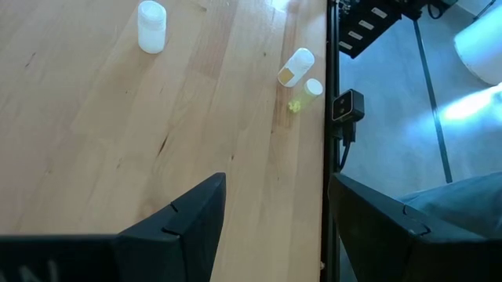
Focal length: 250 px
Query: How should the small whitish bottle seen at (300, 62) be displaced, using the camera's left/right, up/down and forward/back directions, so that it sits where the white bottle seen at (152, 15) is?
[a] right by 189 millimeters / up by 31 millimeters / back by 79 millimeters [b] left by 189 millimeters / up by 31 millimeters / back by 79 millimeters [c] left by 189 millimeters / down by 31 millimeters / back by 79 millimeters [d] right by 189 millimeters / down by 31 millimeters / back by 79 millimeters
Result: [b]
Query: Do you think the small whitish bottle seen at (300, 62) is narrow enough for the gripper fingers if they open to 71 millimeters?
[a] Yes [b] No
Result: [a]
